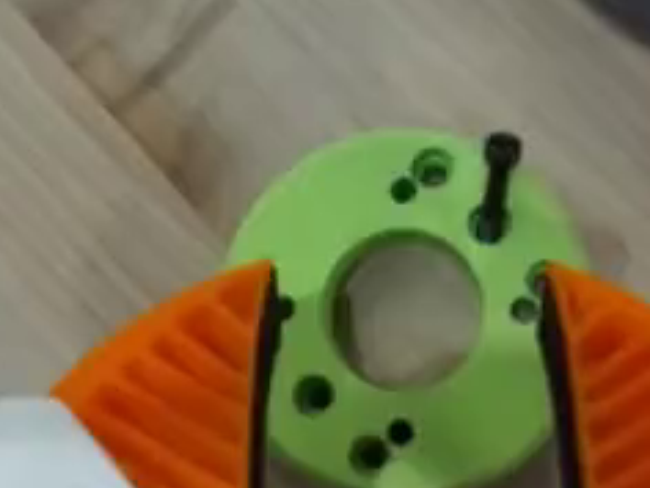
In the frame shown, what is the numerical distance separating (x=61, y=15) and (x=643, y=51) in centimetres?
15.5

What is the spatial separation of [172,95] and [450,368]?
0.103m

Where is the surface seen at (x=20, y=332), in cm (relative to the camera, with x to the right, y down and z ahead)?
(-7.8, 2.3, 26.5)

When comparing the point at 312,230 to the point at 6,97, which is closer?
the point at 312,230

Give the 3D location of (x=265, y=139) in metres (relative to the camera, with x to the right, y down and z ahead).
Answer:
(-0.015, -0.027, 0.266)

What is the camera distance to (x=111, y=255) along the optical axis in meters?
0.266

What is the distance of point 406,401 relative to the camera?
0.230m

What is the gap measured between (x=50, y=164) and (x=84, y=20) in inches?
1.59

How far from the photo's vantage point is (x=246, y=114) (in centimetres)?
26.8

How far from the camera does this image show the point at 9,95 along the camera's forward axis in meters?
0.278

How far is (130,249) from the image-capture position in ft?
0.870

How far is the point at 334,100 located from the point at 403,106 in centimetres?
1.8

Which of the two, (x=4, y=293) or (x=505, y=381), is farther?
(x=4, y=293)

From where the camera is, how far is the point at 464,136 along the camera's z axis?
0.259m

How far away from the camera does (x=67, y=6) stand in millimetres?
281

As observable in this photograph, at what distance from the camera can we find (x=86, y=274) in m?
0.266

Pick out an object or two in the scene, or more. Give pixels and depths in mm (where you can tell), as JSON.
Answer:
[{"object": "black screw", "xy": [497, 180], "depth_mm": 224}, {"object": "lime-green ring", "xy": [409, 436]}]
